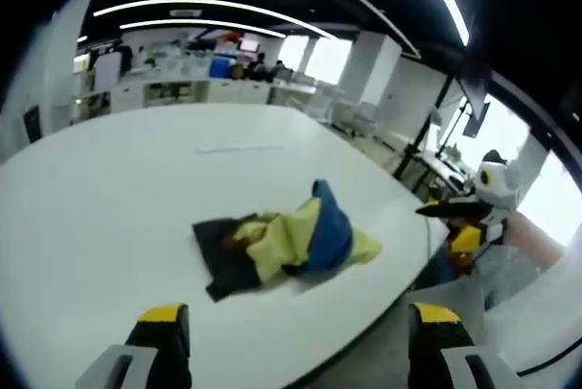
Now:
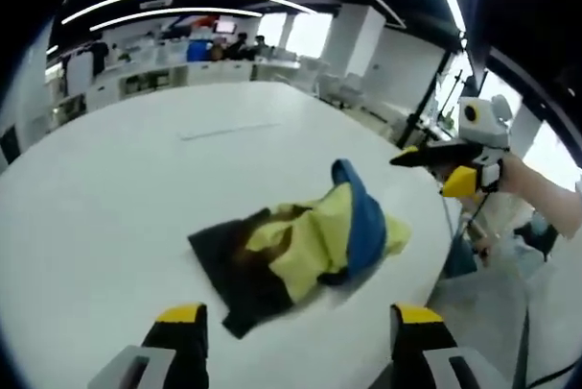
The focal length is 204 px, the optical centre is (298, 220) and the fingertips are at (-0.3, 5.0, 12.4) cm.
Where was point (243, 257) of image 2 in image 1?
[230, 242]
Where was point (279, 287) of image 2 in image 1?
[251, 267]
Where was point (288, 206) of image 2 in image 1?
[272, 214]
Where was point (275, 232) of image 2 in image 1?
[255, 228]
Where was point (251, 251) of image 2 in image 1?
[235, 239]
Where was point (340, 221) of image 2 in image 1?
[304, 224]
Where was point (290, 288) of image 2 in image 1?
[259, 269]
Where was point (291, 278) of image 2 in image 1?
[261, 261]
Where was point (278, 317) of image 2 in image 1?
[250, 291]
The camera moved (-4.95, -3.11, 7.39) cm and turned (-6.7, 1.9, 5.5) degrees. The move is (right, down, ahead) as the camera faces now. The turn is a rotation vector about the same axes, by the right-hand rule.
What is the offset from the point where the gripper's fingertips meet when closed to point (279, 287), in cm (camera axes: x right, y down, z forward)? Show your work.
Match in image 1: (251, 267)
Lens distortion: small
Without the rotation = (251, 267) rotated by (6.7, -1.9, -5.5) degrees = (248, 247)
Disparity in y = 247 − 287 = -40 px
Pixels from centre = 247 − 220 = 27 px
Depth = (focal length × move down − pixels from centre × move ahead) ÷ disparity = (204 × (-3.11) − 27 × 7.39) ÷ (-40) = (-634.44 − 199.53) ÷ (-40) = -833.97 ÷ (-40) = 20.8 cm
Right of the camera ≈ -2.0 cm
Down from the camera ≈ 7.2 cm
From the fingertips = (right, down, depth) − fingertips = (-2.0, 7.2, 20.8) − (-0.3, 5.0, 12.4) = (-1.7, 2.2, 8.4) cm
Between the fingers? no
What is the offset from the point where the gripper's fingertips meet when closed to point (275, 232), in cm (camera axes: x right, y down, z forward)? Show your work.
Match in image 1: (255, 228)
Lens distortion: small
Without the rotation = (255, 228) rotated by (6.7, -1.9, -5.5) degrees = (248, 209)
Disparity in x = 248 − 275 = -27 px
Pixels from centre = 248 − 298 = -50 px
Depth = (focal length × move right − pixels from centre × move ahead) ÷ disparity = (204 × (-4.95) − (-50) × 7.39) ÷ (-27) = (-1009.8 − (-369.5)) ÷ (-27) = -640.3 ÷ (-27) = 23.7 cm
Right of the camera = (x − centre x) × depth ÷ focal length = (275 − 298) × 23.7 ÷ 204 = -2.7 cm
Down from the camera = (y − centre y) × depth ÷ focal length = (232 − 220) × 23.7 ÷ 204 = 1.4 cm
From the fingertips = (right, down, depth) − fingertips = (-2.7, 1.4, 23.7) − (-0.3, 5.0, 12.4) = (-2.4, -3.6, 11.3) cm
Between the fingers? no
